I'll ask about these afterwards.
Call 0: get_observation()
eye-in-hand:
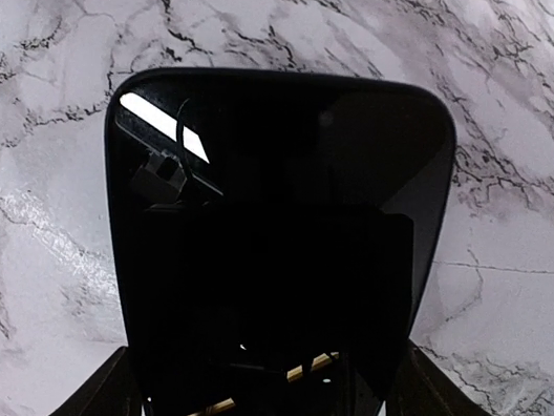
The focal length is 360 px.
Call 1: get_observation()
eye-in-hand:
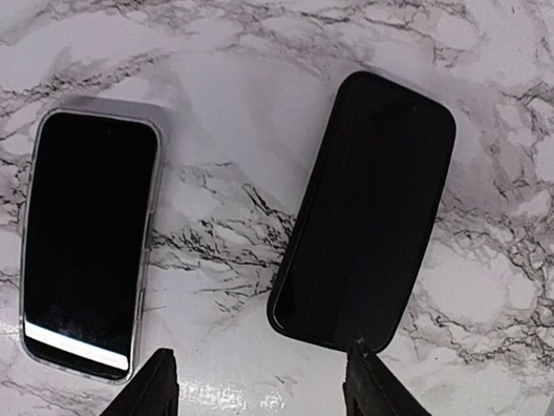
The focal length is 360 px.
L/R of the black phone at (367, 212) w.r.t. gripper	right
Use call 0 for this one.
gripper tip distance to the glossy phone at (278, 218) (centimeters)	5
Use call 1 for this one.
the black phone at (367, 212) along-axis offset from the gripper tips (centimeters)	10
